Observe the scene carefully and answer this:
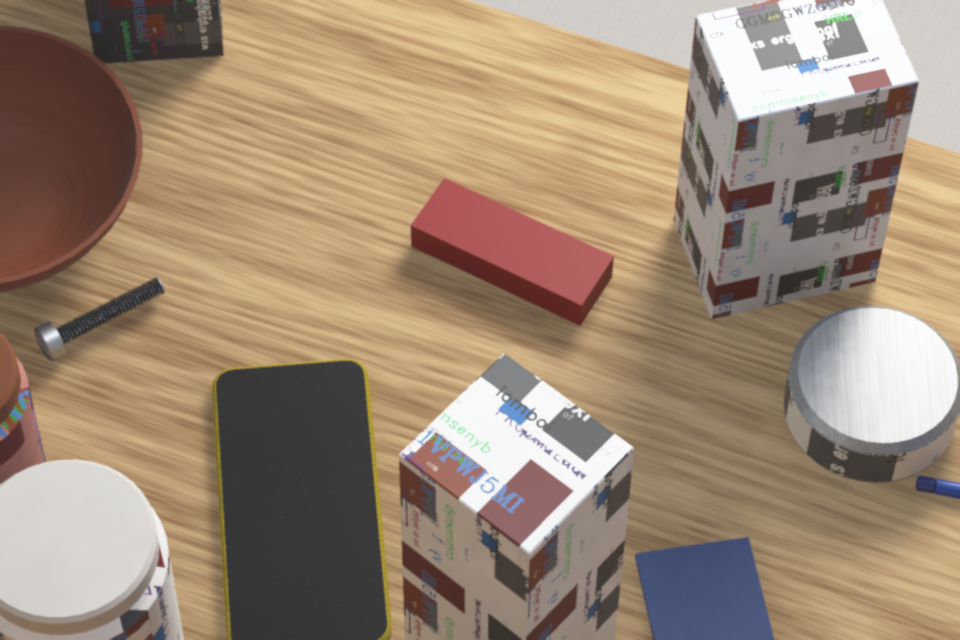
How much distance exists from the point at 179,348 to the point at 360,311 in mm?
93

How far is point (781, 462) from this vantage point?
1410mm

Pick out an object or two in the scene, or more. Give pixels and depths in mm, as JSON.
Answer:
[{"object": "can", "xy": [873, 394], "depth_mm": 1390}, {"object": "block", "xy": [512, 251], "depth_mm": 1454}]

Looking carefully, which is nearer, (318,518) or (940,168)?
(318,518)

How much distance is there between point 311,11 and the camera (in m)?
1.563

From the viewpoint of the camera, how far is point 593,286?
144.3 centimetres

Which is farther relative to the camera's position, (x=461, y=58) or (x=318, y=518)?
(x=461, y=58)

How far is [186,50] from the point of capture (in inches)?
60.56

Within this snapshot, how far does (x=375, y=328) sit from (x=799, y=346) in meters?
0.213

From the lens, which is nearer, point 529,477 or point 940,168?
point 529,477

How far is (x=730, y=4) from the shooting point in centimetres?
263.1

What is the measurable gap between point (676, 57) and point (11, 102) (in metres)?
1.173

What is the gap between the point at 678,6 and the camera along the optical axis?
8.625 feet

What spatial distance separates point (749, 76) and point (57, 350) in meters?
0.369

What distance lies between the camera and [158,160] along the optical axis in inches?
59.35

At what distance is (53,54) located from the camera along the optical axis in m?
1.494

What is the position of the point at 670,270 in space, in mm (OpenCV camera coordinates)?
(97, -25, 1472)

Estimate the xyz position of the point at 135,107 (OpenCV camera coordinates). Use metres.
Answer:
(-0.174, -0.108, 1.464)
